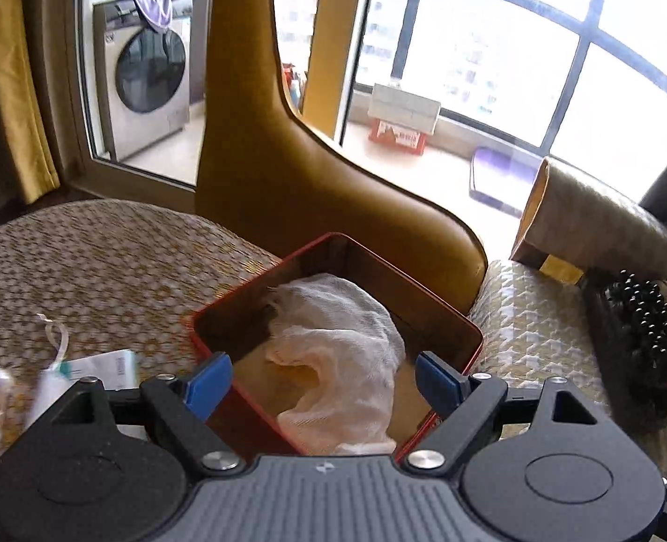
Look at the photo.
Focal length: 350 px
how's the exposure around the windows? the windows are really bright and mostly washed out by daylight.
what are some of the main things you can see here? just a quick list box, white fabric, chair, washing machine, windows, gripper
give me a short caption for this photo gripper over a box holding white cloth
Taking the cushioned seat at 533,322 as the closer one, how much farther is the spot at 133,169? That's about 70.8 cm.
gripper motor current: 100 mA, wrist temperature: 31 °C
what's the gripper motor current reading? the gripper motor current is 100 mA.
